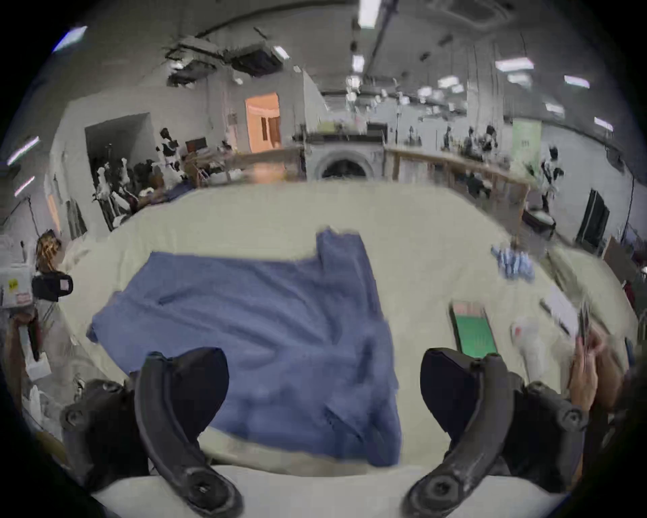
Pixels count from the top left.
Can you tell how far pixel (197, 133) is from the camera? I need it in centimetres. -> About 405.9 cm from the camera.
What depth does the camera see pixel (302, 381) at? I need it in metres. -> About 0.201 m from the camera.
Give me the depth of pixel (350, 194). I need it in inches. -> 29.9 in from the camera.
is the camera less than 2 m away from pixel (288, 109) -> Nope.
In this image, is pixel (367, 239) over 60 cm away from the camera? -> Nope.
